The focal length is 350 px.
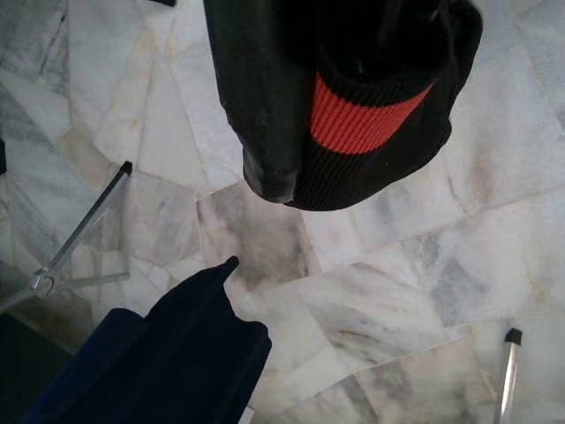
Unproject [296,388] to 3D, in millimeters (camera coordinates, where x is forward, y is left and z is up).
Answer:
(1124, -46, -542)

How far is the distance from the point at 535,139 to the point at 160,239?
0.947 meters

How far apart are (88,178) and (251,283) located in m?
0.582

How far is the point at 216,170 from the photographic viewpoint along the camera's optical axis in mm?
882

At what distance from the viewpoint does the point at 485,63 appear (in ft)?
2.007

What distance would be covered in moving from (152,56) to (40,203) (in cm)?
71.5

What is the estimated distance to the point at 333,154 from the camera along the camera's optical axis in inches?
2.64

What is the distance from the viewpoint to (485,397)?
2.900 ft

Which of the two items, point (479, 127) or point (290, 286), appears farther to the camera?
point (290, 286)

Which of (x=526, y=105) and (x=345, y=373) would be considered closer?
(x=526, y=105)

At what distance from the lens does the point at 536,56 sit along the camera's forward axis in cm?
58.9

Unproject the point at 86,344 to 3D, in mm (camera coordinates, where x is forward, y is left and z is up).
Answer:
(499, 279, -180)

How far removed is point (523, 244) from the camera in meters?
0.703

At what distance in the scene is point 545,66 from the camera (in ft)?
1.936

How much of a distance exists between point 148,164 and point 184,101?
0.706 feet

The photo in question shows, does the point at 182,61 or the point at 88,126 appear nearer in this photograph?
the point at 182,61

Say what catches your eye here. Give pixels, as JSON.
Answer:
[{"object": "red-striped collar", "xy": [353, 98]}]

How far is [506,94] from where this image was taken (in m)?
0.620
